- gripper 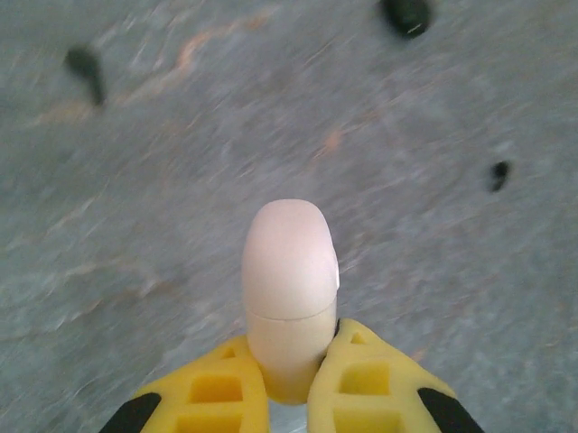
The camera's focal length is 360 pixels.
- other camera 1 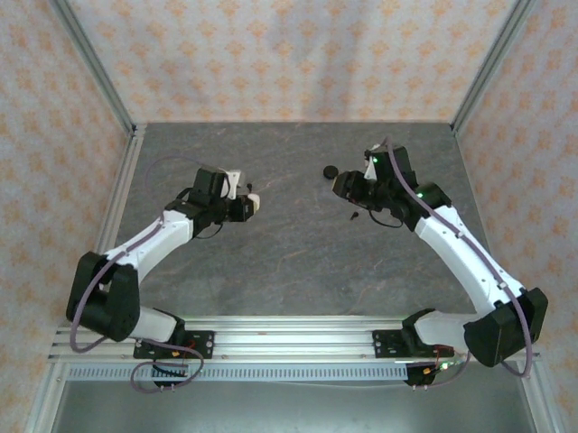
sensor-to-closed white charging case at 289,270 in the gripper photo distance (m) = 0.069
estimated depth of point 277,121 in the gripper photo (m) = 0.242
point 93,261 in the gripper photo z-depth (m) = 0.180
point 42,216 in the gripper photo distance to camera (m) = 0.174
